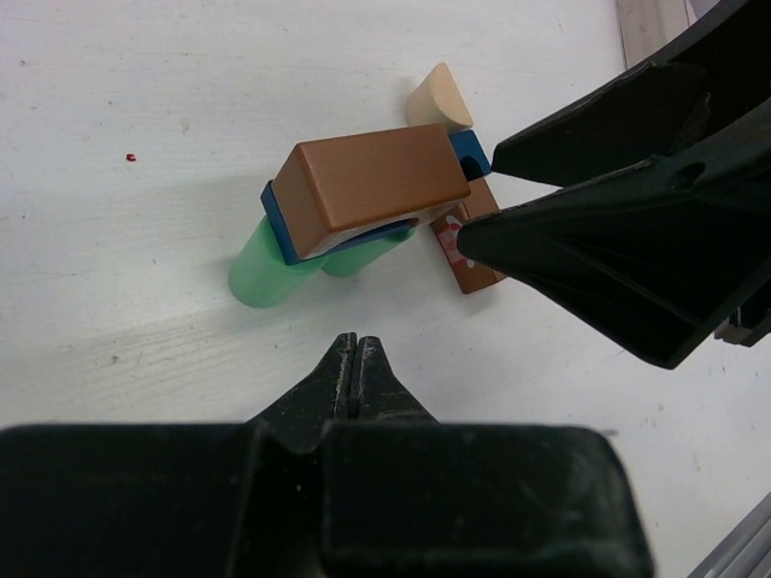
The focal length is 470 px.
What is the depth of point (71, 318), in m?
0.193
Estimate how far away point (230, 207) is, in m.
0.236
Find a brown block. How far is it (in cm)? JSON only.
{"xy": [341, 187], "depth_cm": 14.4}
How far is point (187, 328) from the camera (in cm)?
21.3
